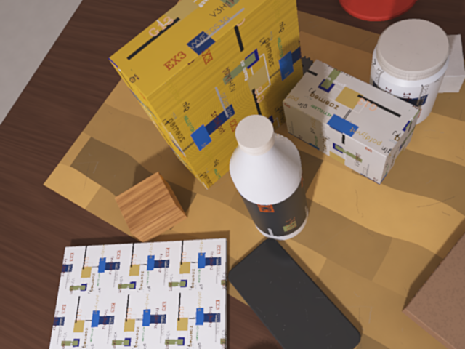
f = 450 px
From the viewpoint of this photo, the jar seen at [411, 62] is four hundred fifty millimetres away.
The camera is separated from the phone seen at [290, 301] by four hundred seventy-eight millimetres.
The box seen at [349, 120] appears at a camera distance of four hundred seventy-eight millimetres.
